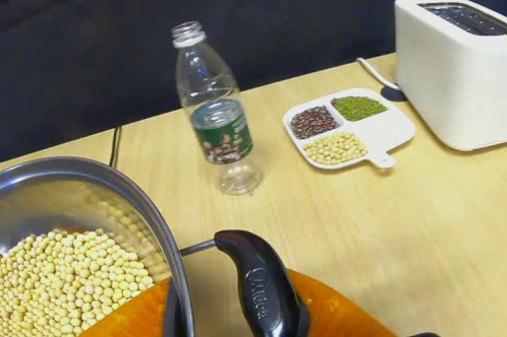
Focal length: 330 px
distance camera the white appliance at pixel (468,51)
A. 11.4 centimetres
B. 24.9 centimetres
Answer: B
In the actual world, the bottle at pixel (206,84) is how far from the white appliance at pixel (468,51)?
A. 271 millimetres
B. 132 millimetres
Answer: A
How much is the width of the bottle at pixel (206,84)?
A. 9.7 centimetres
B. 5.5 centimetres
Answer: B
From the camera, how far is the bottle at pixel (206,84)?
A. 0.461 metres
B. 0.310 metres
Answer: B
